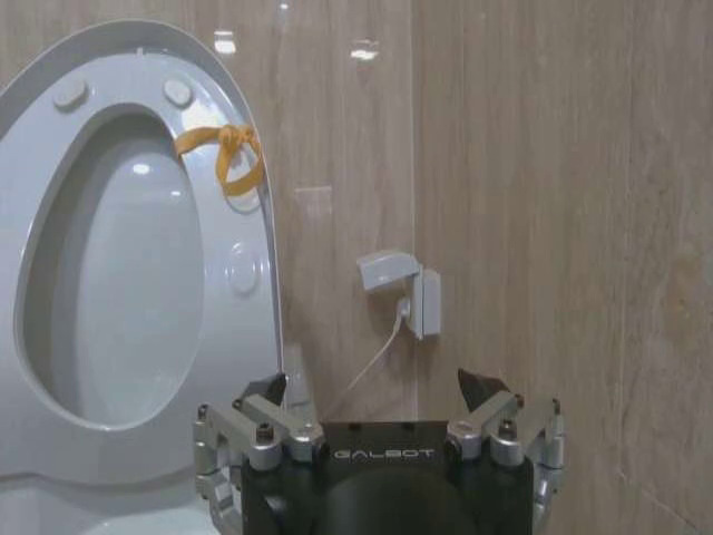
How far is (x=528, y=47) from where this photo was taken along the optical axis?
46.1 centimetres

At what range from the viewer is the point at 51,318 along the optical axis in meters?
0.412

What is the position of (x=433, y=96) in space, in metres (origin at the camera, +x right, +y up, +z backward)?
(0.159, 0.284, -0.765)

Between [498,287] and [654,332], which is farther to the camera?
[498,287]

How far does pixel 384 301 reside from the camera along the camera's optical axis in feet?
2.450

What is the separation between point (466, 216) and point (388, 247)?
0.556 feet

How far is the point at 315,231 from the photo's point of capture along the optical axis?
0.730 m

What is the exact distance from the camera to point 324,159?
0.735 metres

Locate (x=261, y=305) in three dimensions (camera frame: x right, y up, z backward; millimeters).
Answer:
(-98, -24, -359)

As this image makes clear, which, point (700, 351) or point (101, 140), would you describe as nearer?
point (700, 351)

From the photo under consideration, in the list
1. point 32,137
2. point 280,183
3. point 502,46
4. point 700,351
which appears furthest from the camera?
point 280,183

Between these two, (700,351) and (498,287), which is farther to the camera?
(498,287)

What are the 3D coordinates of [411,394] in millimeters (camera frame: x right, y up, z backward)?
(109, -189, -750)

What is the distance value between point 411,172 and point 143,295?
0.526 meters

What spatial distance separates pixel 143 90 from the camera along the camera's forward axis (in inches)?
17.39

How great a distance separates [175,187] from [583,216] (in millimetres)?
483

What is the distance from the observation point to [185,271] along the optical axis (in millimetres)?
451

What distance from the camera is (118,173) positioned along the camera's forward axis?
45.5 cm

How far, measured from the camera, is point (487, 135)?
22.48 inches

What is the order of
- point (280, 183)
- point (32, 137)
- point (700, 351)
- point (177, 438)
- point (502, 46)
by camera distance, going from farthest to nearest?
point (280, 183), point (502, 46), point (32, 137), point (177, 438), point (700, 351)

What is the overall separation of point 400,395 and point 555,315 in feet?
1.273

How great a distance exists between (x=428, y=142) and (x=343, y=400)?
1.455 feet

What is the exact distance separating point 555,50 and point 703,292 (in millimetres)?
256
